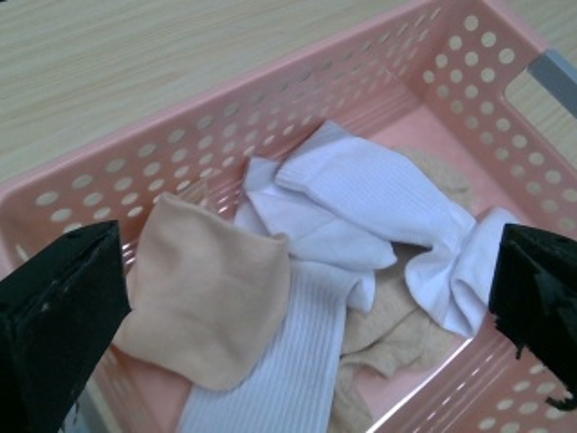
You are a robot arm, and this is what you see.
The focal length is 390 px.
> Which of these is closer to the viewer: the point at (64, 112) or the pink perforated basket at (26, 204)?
pink perforated basket at (26, 204)
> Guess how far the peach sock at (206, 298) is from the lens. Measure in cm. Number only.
17.9
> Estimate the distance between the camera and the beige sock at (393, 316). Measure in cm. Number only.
21.2
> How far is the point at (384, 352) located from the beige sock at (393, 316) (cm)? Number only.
1.9
